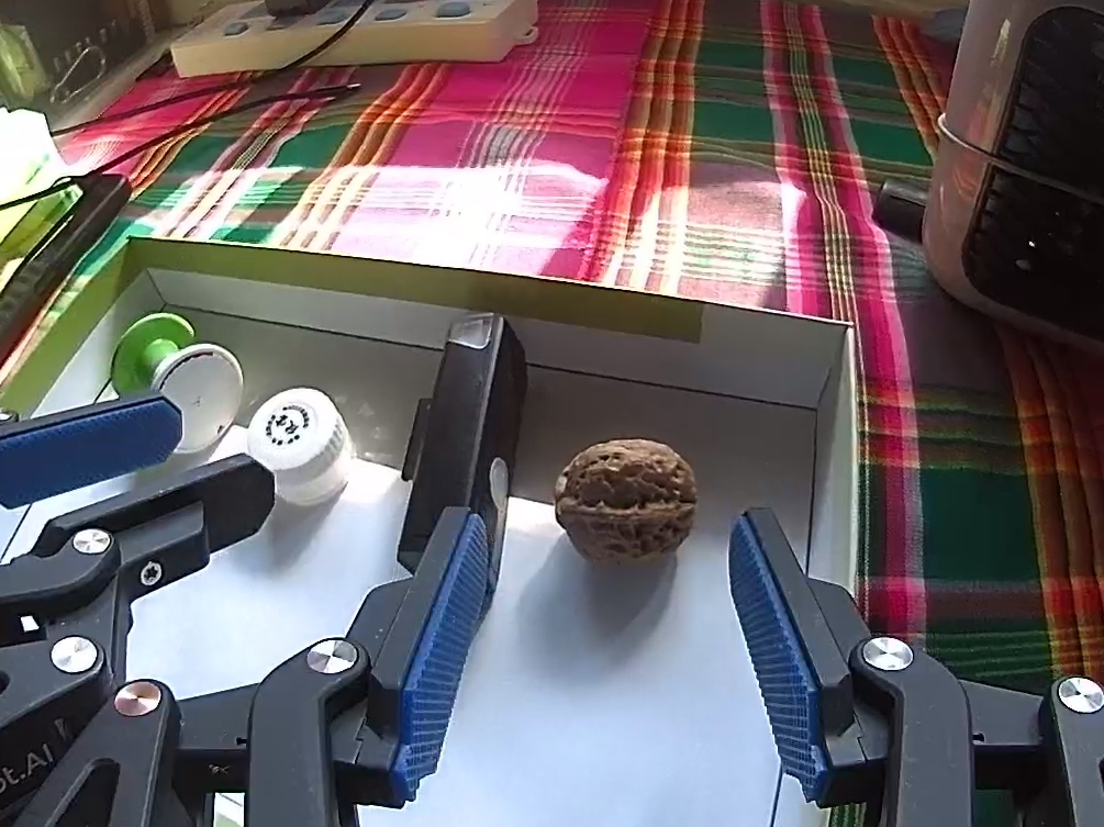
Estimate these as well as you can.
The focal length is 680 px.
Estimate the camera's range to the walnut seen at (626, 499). I'd say 14 centimetres.
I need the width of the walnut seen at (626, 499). 3 centimetres or so.
